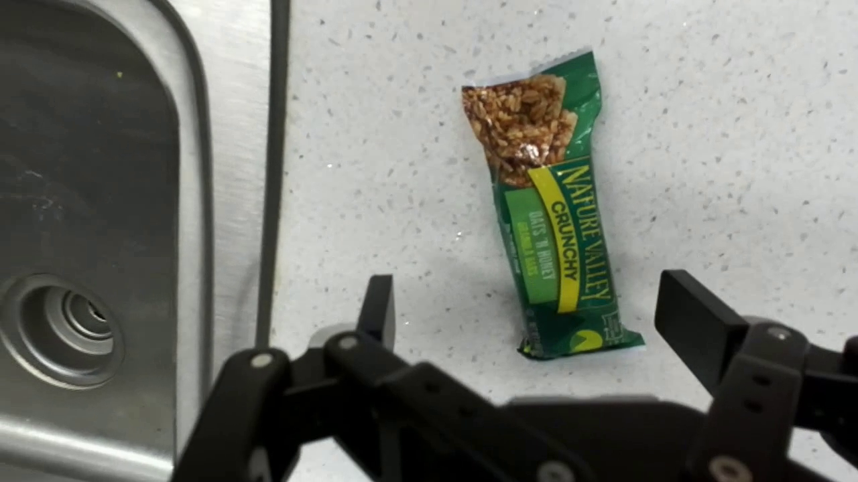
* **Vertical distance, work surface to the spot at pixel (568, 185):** 0.024 metres.
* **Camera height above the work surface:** 0.212 metres.
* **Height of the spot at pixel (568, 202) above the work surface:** 0.024 metres.
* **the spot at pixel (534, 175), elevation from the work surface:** 0.023 metres.
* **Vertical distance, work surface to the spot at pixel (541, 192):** 0.024 metres.
